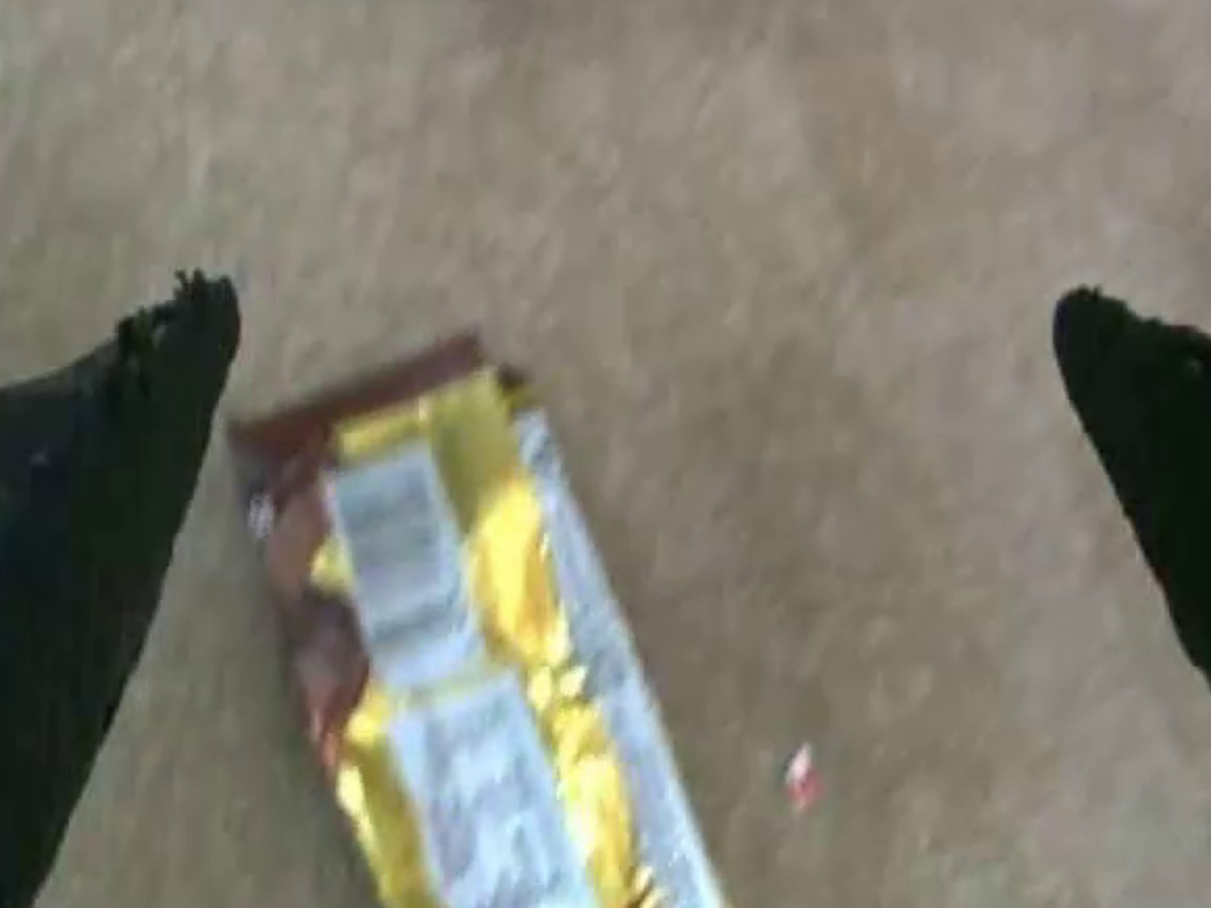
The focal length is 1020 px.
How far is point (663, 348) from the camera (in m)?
0.279
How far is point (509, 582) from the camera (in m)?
0.212
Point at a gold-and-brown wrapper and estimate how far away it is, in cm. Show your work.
Position in the image: (486, 648)
Edge pixels: (324, 763), (632, 641)
Size in the image = √((632 − 324)² + (763 − 641)²) = 331 px
Real size ≈ 6.7 cm
Distance = focal length × real size / size in the image = 1020 × 6.7 / 331 = 20.6 cm
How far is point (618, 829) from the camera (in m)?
0.197
